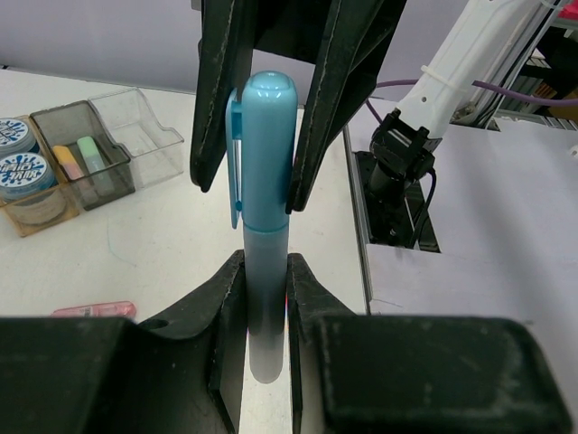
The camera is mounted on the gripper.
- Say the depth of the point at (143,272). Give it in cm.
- 44.3 centimeters
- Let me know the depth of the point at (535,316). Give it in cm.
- 49.2 centimeters
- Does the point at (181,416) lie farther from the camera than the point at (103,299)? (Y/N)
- N
